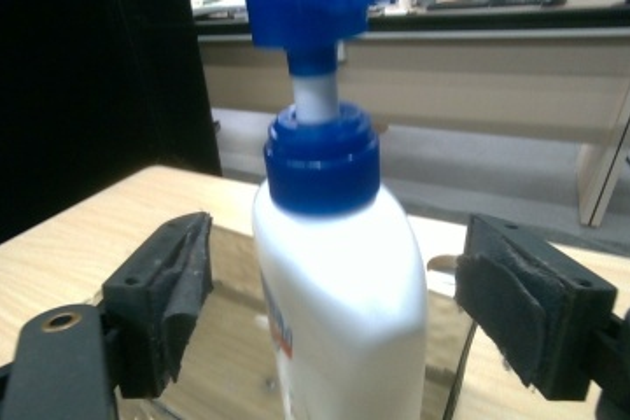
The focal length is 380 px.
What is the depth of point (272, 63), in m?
1.770
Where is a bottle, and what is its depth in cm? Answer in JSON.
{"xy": [338, 252], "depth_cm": 10.7}
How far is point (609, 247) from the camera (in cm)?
134.8
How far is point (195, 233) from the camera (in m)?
0.087
